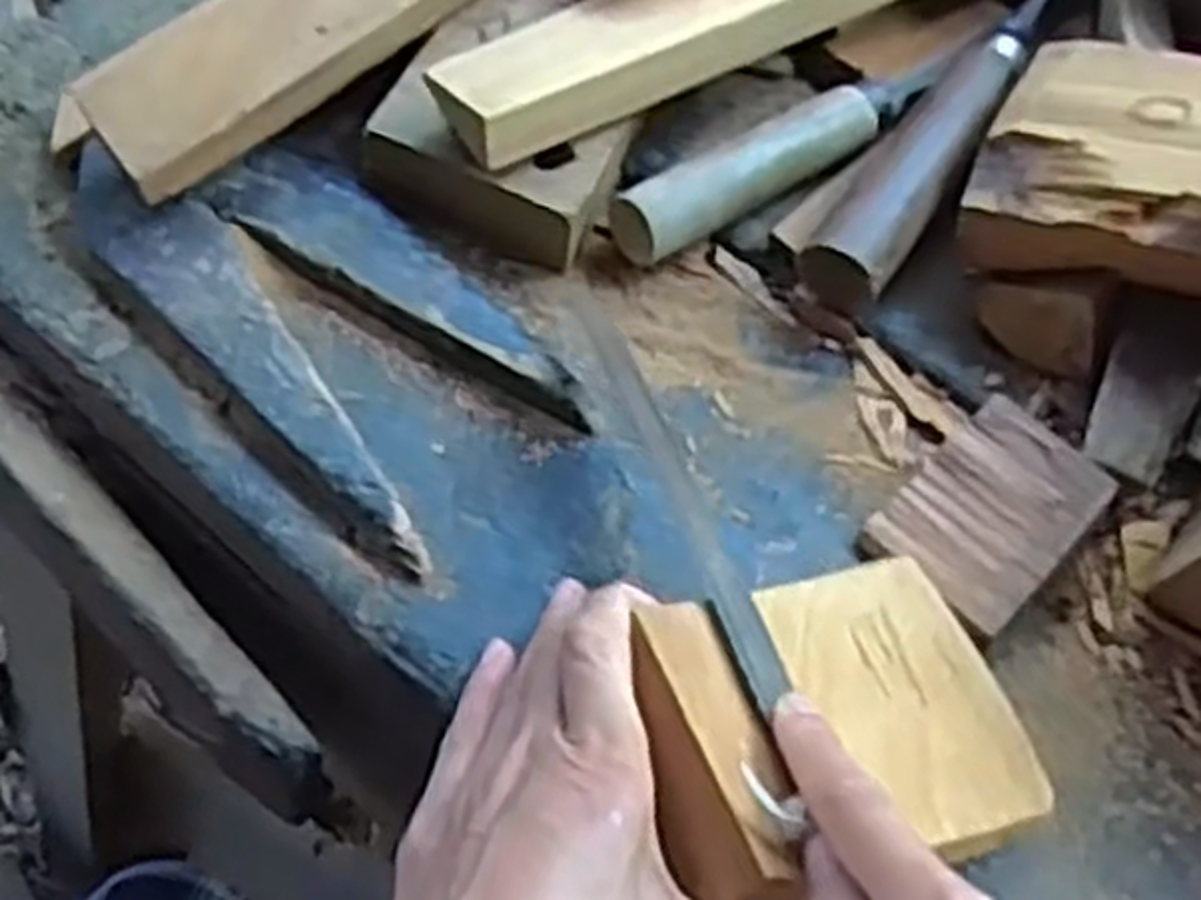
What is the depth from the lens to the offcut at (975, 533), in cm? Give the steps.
Opposite edges: (1081, 452), (951, 608)
Actual span across the line of sight ≈ 6.7 cm
Span in the image = √((1081 − 951)² + (608 − 452)²) = 203 px
Focal length ≈ 1430 px
Distance = focal length × actual span / span in the image = 1430 × 6.7 / 203 = 47.2 cm
